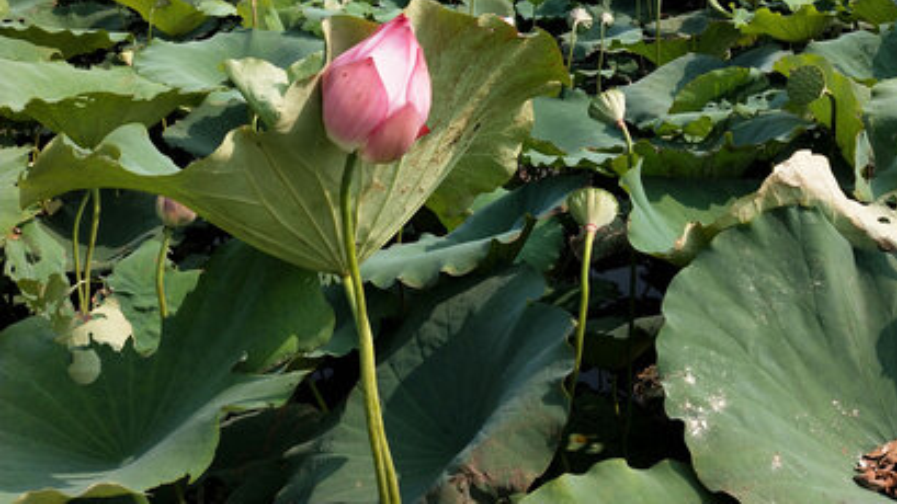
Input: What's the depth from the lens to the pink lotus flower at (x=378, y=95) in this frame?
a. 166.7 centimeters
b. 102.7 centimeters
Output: b
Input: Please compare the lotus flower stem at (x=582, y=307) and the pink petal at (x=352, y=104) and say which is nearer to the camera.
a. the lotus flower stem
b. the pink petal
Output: b
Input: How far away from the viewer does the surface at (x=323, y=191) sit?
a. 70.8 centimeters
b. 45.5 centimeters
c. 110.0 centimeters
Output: c
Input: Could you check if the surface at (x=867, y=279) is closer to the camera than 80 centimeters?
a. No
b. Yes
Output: a
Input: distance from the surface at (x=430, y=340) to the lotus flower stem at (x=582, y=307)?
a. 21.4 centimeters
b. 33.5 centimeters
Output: a
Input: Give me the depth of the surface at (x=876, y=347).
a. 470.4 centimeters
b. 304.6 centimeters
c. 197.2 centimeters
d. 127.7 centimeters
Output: d
